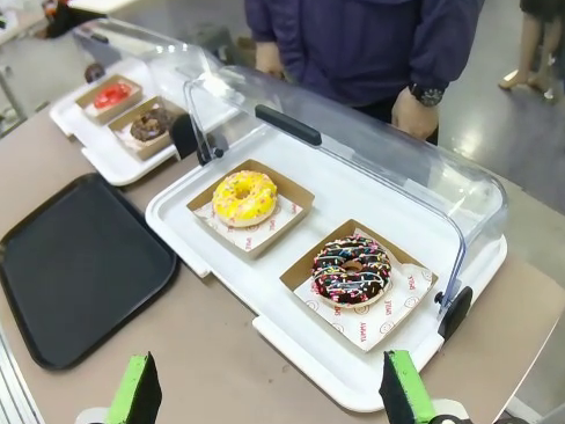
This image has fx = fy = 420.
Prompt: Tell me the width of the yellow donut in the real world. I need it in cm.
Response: About 9.5 cm

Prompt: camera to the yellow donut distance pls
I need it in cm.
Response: About 58.9 cm

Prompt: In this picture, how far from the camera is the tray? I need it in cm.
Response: About 59.3 cm

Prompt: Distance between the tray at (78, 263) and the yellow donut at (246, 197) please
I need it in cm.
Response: About 28.8 cm

